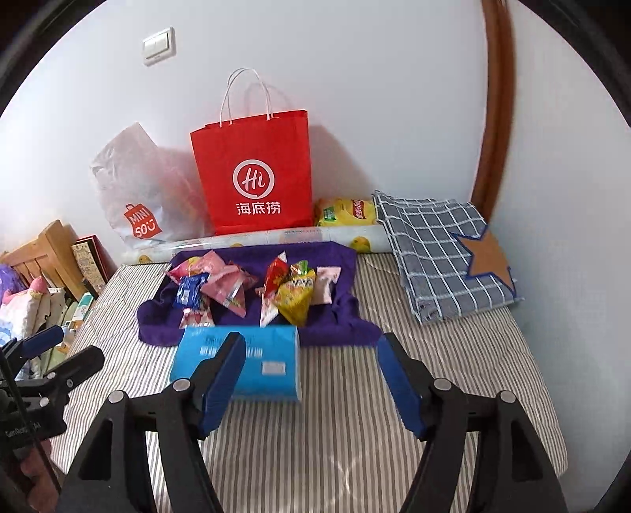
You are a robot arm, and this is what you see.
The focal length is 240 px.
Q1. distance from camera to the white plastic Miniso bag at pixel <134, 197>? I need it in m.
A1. 0.400 meters

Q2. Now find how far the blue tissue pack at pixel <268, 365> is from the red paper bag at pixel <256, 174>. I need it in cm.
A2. 34.9 centimeters

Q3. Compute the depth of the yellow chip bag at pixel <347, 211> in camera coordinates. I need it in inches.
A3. 21.4 inches

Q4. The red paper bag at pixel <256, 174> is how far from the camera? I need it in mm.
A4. 432 millimeters

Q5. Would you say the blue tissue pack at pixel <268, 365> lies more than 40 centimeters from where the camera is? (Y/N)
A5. N

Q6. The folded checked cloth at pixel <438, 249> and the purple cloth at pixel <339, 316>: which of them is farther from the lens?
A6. the folded checked cloth

